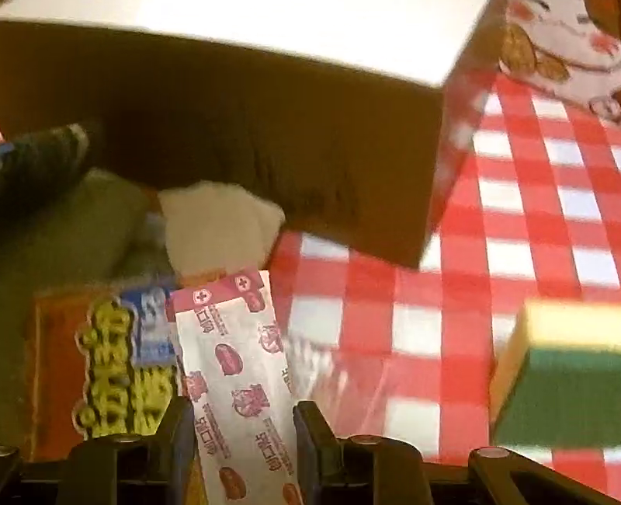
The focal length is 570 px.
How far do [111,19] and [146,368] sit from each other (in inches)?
15.21

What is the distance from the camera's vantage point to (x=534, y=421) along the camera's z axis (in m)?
0.235

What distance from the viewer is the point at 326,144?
0.942 feet

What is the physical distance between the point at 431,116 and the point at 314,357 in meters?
0.126

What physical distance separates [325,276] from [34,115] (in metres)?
0.243

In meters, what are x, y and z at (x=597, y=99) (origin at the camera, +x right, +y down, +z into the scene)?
(0.235, -0.123, 0.419)

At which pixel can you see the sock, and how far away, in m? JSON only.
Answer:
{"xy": [11, 161], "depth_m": 0.273}

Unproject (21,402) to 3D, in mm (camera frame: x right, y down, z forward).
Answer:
(-136, 71, 245)

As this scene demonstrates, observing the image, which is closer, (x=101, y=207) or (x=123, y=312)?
(x=123, y=312)

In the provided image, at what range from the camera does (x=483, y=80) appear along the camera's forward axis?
367 millimetres

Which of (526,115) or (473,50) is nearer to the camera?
(473,50)

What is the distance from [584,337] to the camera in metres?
0.210

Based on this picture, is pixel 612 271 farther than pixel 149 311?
Yes

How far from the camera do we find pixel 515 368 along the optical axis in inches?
8.87

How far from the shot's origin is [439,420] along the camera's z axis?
26.5 cm

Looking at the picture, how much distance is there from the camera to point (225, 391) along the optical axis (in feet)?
0.456

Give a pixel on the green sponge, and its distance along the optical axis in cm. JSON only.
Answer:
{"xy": [616, 390], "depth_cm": 21.4}

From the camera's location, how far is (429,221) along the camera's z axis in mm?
306

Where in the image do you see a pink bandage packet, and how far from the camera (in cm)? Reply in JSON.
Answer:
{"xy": [244, 422], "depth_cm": 13.6}

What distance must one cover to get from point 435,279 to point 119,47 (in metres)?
0.219
